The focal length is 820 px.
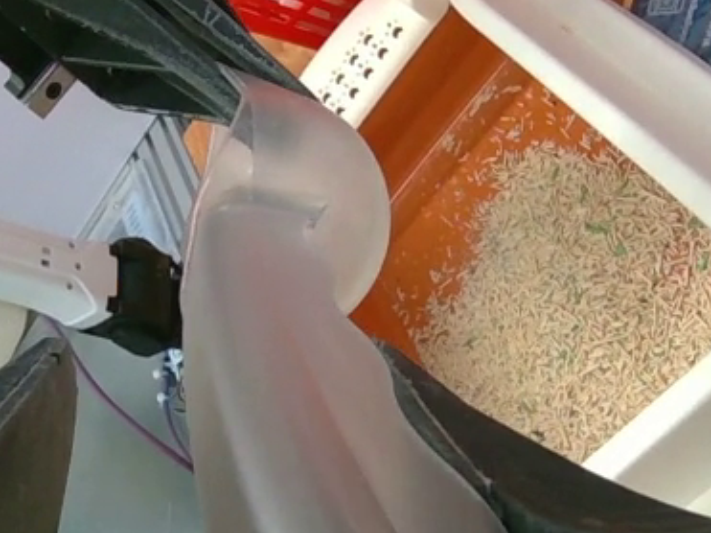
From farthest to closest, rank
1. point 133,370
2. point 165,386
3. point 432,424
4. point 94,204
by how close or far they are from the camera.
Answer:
point 94,204 > point 133,370 > point 165,386 > point 432,424

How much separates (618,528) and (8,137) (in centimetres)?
93.5

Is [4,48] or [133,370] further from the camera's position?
[133,370]

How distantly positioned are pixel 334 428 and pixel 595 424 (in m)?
0.423

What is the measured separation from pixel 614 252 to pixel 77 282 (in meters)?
0.382

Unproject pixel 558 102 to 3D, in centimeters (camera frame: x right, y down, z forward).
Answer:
(13.0, -10.8, 56.7)

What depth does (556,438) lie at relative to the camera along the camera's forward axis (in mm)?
509

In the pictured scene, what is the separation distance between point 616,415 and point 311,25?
1.140 ft

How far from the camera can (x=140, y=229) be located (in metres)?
0.924

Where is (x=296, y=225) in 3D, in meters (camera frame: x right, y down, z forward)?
(-0.011, -0.008, 0.153)

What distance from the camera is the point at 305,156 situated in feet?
0.542

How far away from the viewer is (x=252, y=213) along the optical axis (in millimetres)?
149

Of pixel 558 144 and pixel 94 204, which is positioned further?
pixel 94 204

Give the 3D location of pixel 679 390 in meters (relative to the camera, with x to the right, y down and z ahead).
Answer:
(0.109, 0.042, 0.305)

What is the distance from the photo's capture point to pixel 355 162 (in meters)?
0.174

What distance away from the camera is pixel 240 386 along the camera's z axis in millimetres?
103

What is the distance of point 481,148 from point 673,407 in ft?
1.071

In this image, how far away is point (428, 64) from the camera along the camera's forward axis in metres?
0.581

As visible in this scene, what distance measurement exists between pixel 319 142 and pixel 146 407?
2.358 feet

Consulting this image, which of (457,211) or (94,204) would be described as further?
(94,204)

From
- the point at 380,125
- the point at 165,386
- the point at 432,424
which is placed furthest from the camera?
the point at 165,386

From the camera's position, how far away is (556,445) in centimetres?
50.8

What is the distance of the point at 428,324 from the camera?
0.597 m
